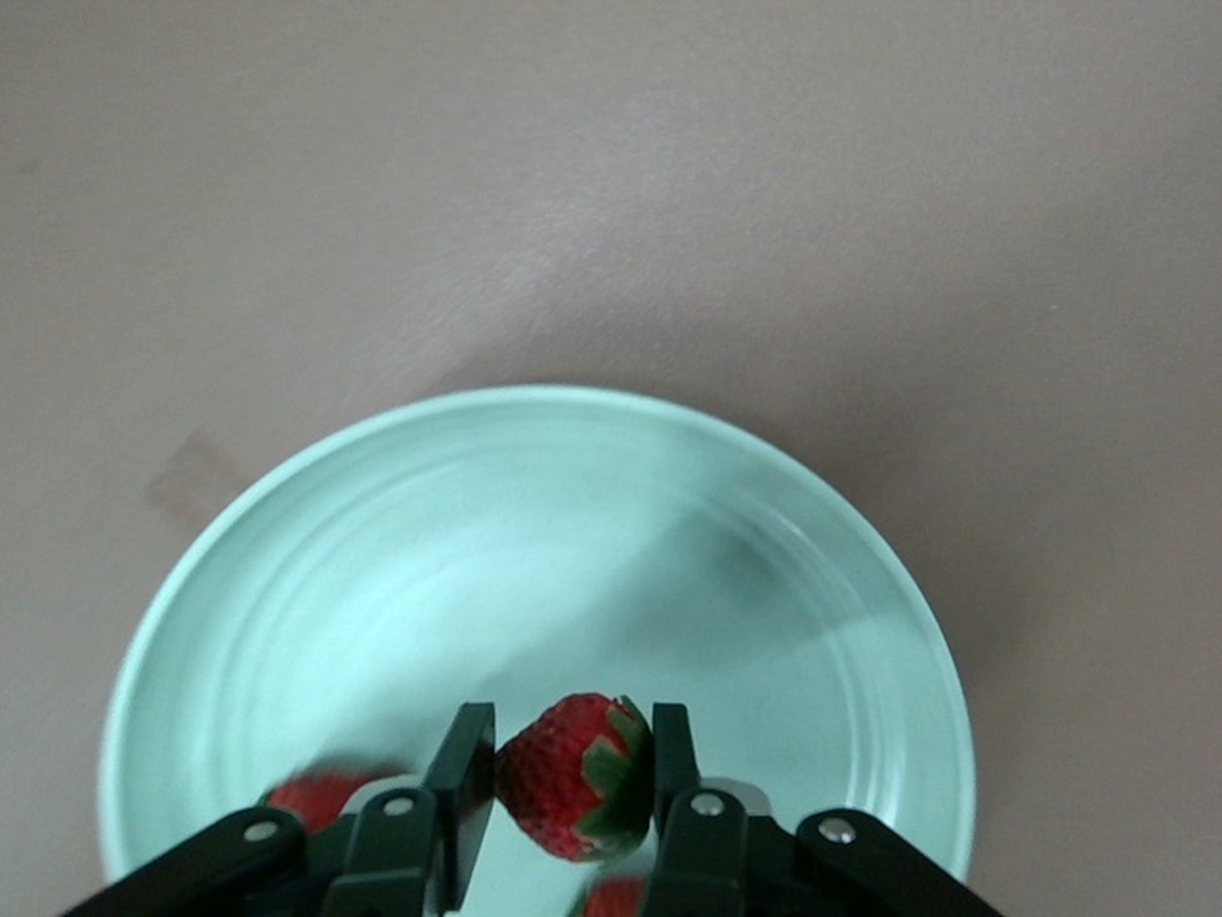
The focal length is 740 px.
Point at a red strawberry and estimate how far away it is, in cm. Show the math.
Pixel: (569, 774)
Edges: (574, 694), (574, 860)
Span in the image = 860 − 694 = 166 px
True span ≈ 3.1 cm
Distance = focal length × true span ÷ span in the image = 740 × 3.1 ÷ 166 = 13.8 cm
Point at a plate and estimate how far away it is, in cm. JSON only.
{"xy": [575, 518], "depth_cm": 18.0}
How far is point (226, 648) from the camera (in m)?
0.173
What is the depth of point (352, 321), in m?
0.177
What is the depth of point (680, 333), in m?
0.179
